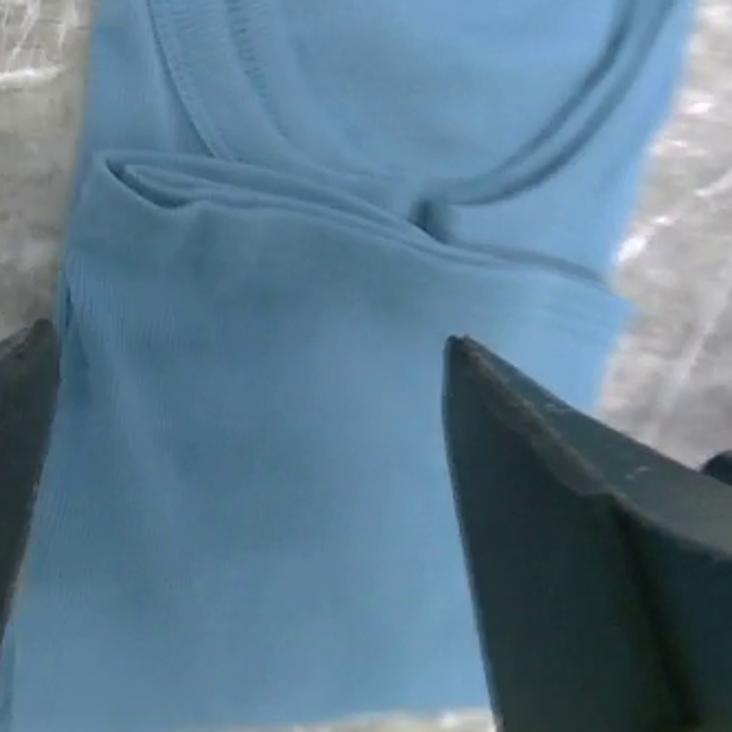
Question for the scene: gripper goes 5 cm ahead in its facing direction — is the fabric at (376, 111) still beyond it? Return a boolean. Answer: true
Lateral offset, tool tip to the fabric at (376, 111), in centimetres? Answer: Something like 3.3 cm right.
